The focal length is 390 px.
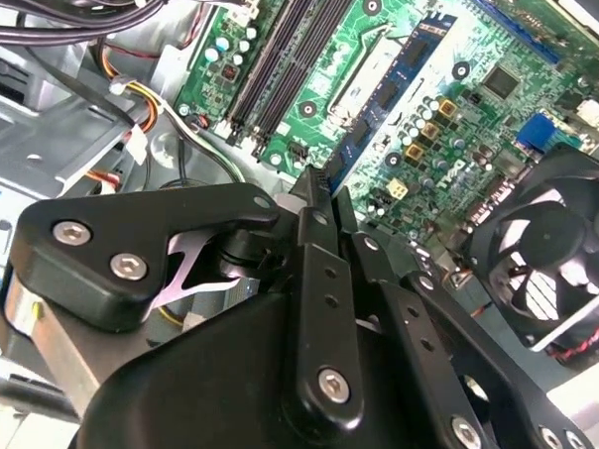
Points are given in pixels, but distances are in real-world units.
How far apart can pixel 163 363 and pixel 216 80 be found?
230 millimetres

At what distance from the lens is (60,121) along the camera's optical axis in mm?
185

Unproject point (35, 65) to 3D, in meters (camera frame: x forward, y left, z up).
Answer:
(0.193, 0.134, 0.080)

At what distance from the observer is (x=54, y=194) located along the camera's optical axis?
14.5cm

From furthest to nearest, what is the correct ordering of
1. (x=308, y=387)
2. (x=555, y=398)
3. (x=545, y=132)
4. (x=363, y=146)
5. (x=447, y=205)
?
(x=447, y=205) → (x=545, y=132) → (x=555, y=398) → (x=363, y=146) → (x=308, y=387)

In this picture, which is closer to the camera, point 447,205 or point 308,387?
point 308,387

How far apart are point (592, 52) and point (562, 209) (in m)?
0.083

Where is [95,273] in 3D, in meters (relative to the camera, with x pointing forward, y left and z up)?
(0.069, 0.036, -0.009)

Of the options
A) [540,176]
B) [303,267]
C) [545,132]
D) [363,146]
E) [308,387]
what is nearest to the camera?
[308,387]

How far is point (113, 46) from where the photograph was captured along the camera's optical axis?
0.255m

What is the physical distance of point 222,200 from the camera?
10.9cm

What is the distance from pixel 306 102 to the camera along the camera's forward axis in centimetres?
26.8

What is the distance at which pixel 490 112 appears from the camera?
0.916 feet

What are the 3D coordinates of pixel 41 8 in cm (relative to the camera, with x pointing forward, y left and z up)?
(16.0, 10.9, 9.1)

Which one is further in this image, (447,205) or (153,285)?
(447,205)

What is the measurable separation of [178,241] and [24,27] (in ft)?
0.497

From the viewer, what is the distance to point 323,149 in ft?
0.942

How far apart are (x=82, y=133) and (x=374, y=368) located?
0.174m

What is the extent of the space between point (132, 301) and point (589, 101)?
11.90 inches

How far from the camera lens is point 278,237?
120 millimetres

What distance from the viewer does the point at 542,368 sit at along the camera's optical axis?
21.2 cm

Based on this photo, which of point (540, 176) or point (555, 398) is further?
point (540, 176)

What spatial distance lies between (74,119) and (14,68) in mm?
107
